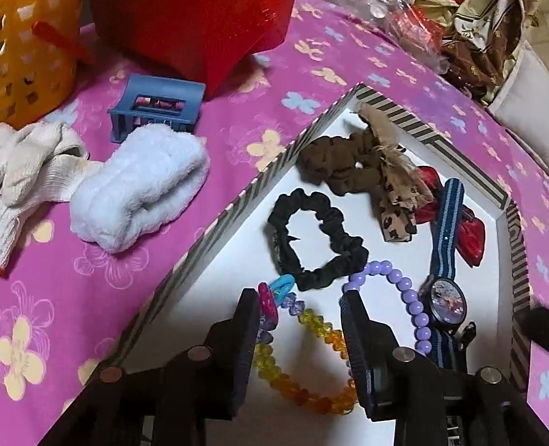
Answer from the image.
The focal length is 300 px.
**Question:** Range to point (195, 5) (centimeters)? Return JSON.
**Answer:** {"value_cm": 14.5}

**Question:** What's the 3D distance point (504, 331) to point (511, 128) (centimeters)? Return JSON.
**Answer:** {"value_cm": 80.9}

**Question:** Depth difference? point (511, 128) vs. point (371, 96). Report lengths in centimeters. Return JSON.
**Answer:** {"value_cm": 38.5}

**Question:** What is the direct line distance between point (545, 295) and point (195, 5) (centimeters)? Return JSON.
**Answer:** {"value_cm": 45.2}

